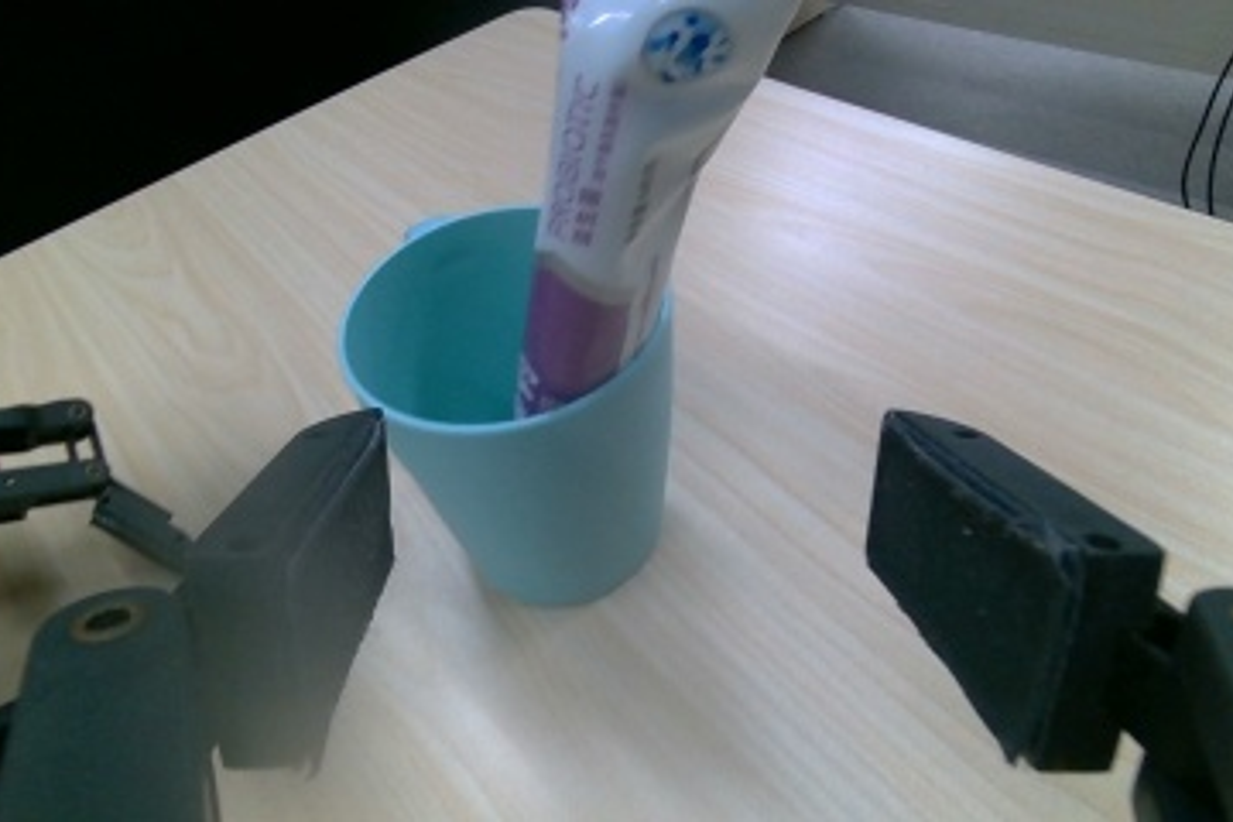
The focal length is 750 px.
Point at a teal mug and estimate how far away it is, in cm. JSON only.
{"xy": [542, 484], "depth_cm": 18.0}
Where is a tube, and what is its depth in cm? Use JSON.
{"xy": [662, 59], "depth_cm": 10.2}
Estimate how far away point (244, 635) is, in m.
0.067
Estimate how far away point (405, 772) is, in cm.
21.5
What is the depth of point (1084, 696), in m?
0.068
